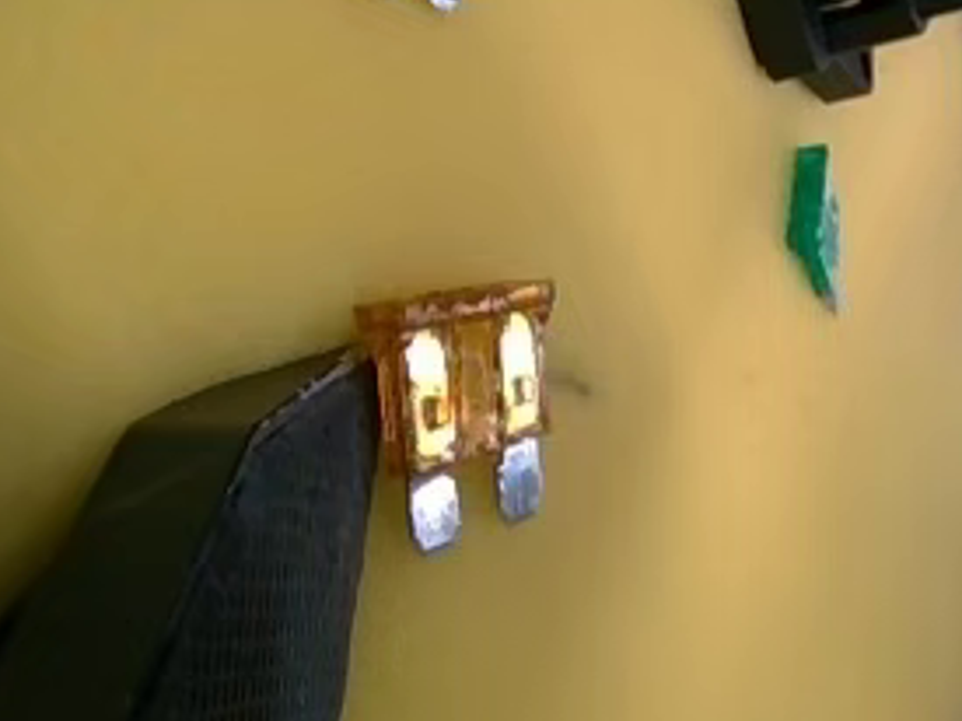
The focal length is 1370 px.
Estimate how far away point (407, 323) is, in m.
0.10
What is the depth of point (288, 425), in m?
0.08
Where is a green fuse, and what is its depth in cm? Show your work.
Pixel: (813, 222)
Endpoints: (813, 148), (813, 285)
Apparent span = 285 - 148 = 137 px
True span ≈ 2.1 cm
Distance = focal length · true span / apparent span = 1370 · 2.1 / 137 = 21.0 cm
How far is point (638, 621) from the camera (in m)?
0.13
